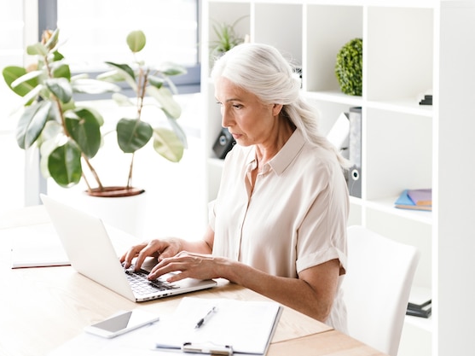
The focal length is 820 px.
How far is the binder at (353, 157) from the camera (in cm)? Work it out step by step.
Edge pixels: (355, 106), (354, 197)
Physical size parallel to the image plane ≈ 35.6 cm
Size in pixels = √((355 - 354)² + (197 - 106)²) = 91 px
Depth = focal length × physical size / size in pixels = 820 × 35.6 / 91 = 320.8 cm
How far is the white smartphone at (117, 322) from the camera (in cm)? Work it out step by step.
Edge pixels: (85, 330), (159, 318)
Physical size parallel to the image plane ≈ 16.1 cm
Size in pixels = √((159 - 85)² + (330 - 318)²) = 75 px
Depth = focal length × physical size / size in pixels = 820 × 16.1 / 75 = 176.0 cm
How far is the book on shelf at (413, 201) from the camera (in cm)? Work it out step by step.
Edge pixels: (394, 202), (431, 202)
Physical size parallel to the image plane ≈ 13.7 cm
Size in pixels = 431 - 394 = 37 px
Depth = focal length × physical size / size in pixels = 820 × 13.7 / 37 = 303.6 cm
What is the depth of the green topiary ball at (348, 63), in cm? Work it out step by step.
Edge pixels: (351, 39), (350, 95)
Physical size parallel to the image plane ≈ 22.3 cm
Size in pixels = √((351 - 350)² + (95 - 39)²) = 56 px
Depth = focal length × physical size / size in pixels = 820 × 22.3 / 56 = 326.5 cm
